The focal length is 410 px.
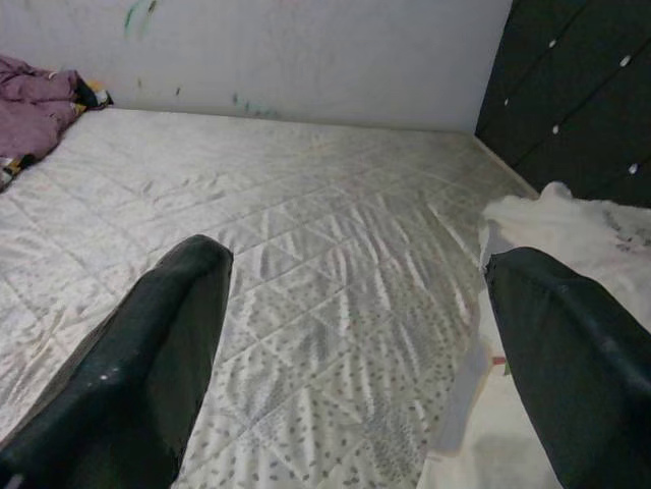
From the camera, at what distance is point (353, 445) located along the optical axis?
486 millimetres

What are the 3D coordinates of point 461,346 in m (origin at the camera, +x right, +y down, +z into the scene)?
(0.210, 0.167, 0.637)

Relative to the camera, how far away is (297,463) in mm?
462

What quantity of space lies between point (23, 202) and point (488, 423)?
94.8cm

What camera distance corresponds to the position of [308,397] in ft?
1.751

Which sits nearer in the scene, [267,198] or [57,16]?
[267,198]

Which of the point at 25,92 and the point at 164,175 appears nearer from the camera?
the point at 164,175

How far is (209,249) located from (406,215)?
2.979ft

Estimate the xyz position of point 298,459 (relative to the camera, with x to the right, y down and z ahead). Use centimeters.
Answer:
(-3.1, 25.0, 46.4)

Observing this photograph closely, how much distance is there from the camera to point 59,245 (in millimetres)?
748

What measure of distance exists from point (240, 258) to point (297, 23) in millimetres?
906

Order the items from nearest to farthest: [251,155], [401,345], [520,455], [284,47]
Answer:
1. [520,455]
2. [401,345]
3. [251,155]
4. [284,47]

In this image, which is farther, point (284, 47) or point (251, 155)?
point (284, 47)

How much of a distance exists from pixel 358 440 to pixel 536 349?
46.5 centimetres

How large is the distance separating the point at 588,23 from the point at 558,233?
2.098 ft

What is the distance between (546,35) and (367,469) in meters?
1.177

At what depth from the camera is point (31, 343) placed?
1.845 ft

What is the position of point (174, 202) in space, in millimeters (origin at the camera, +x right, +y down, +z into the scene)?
(-334, -81, 910)

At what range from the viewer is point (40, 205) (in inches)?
33.54

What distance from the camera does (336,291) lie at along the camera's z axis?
71.6 cm

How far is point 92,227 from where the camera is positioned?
0.802 metres

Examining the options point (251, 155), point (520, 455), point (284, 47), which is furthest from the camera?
point (284, 47)

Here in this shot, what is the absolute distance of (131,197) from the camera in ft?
2.986
